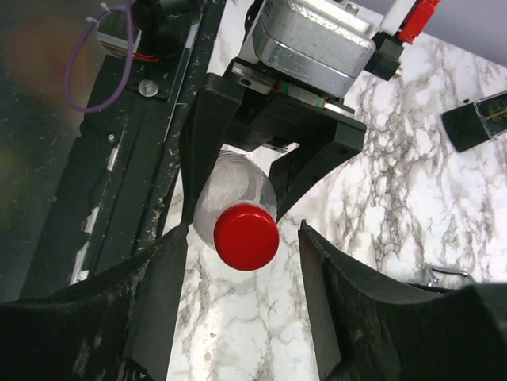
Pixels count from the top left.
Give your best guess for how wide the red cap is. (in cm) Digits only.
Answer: 3.0
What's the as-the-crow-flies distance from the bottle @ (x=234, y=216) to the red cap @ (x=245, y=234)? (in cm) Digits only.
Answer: 1.0
